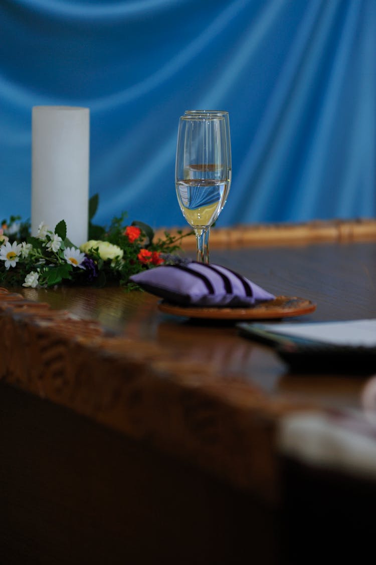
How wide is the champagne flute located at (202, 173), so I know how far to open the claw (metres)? 0.07
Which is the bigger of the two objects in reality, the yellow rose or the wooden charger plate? wooden charger plate
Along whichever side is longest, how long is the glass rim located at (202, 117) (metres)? 0.06
